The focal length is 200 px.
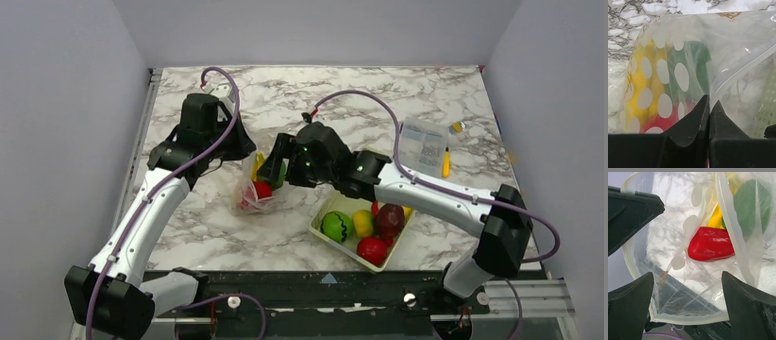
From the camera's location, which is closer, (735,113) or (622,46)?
(622,46)

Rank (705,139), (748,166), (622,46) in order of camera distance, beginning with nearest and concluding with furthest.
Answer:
(748,166) < (705,139) < (622,46)

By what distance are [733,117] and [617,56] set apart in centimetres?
23.8

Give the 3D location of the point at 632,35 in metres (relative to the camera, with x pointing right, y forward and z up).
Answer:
(-0.096, 0.336, 0.079)

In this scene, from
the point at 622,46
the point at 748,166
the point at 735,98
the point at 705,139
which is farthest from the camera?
the point at 735,98

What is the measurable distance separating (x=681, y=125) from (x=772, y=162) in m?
0.064

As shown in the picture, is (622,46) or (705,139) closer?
(705,139)

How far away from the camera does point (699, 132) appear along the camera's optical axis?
0.270 ft

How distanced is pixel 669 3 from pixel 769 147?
355 mm

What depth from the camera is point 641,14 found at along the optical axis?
338 mm

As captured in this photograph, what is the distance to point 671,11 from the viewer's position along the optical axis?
35.0 cm

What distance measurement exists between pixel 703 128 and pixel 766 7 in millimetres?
393

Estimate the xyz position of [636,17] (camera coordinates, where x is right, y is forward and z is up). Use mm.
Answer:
(-90, 336, 109)

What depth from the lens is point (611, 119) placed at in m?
0.334

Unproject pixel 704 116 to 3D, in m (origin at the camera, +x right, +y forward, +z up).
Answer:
(0.007, 0.103, -0.017)

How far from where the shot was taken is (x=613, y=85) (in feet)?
1.089

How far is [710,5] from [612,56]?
0.637 ft

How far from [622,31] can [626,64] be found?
0.171ft

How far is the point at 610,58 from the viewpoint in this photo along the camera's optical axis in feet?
1.079

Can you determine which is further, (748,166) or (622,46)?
(622,46)

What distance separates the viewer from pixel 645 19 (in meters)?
0.340

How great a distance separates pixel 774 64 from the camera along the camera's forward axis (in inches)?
15.95

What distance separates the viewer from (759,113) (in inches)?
15.24
